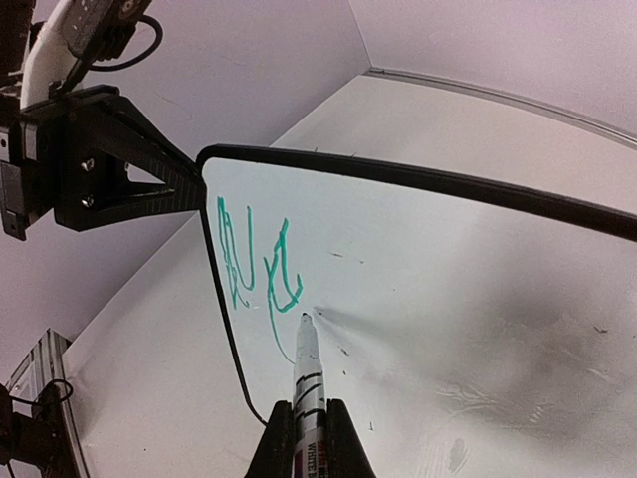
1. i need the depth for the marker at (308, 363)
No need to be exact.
109 mm
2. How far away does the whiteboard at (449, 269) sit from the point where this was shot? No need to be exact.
95 mm
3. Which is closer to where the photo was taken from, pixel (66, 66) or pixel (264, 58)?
pixel (66, 66)
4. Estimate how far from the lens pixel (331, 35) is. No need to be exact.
520 mm
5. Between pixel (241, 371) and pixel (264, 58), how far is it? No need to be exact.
447 mm
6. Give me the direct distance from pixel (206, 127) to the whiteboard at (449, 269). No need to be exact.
457 mm
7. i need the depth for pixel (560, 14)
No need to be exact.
265 mm
